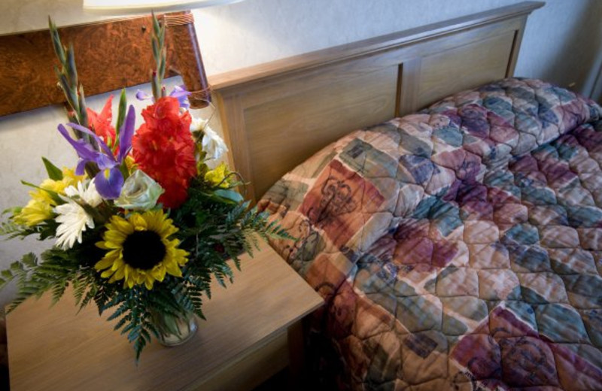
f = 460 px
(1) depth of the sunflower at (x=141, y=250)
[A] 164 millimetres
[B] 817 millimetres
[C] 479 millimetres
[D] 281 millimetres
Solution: [B]
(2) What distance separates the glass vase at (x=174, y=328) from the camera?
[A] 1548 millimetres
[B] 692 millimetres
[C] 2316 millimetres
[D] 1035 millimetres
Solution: [D]
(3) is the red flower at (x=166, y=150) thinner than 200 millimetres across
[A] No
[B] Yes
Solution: [B]
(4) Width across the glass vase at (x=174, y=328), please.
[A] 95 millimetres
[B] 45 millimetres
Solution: [A]
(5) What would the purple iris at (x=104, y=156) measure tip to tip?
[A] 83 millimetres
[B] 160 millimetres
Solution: [B]
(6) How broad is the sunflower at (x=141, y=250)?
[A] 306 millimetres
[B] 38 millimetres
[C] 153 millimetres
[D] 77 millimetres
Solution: [C]
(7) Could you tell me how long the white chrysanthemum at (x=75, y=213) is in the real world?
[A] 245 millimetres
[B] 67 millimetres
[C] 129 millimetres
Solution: [C]
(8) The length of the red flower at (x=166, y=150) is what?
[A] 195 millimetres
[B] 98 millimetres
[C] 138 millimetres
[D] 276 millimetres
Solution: [A]
